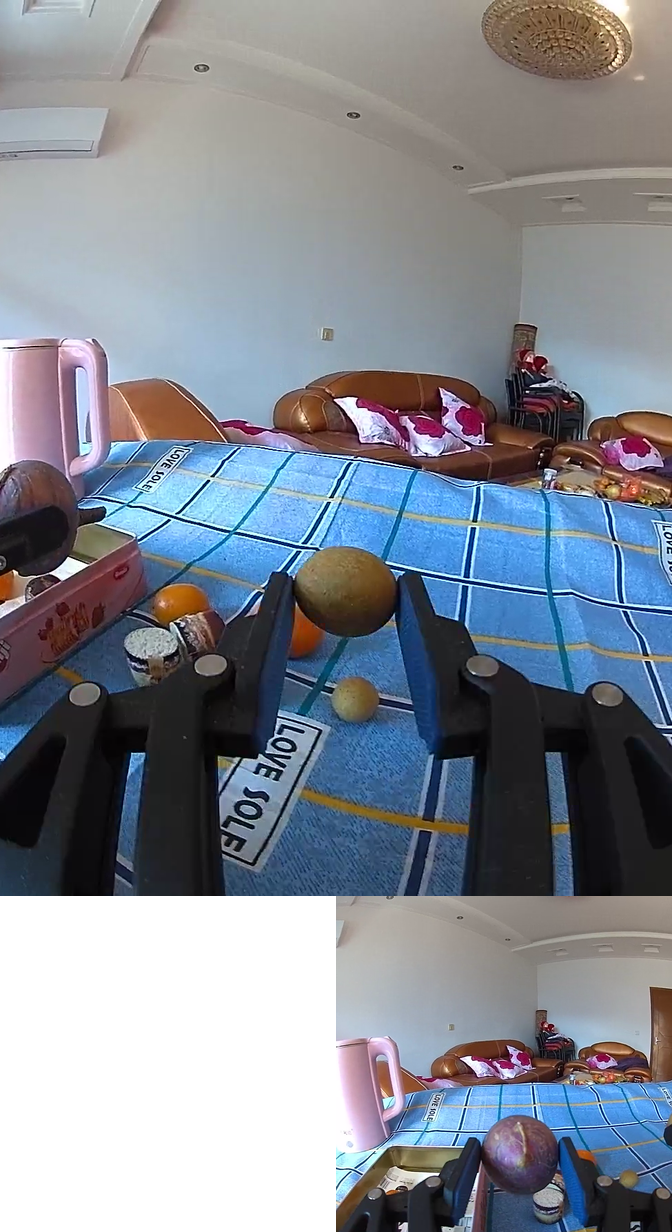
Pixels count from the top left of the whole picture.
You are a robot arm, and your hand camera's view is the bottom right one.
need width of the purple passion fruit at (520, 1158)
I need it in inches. Probably around 1.7 inches.
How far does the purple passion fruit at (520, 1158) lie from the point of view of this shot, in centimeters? Depth: 9.8 centimeters.
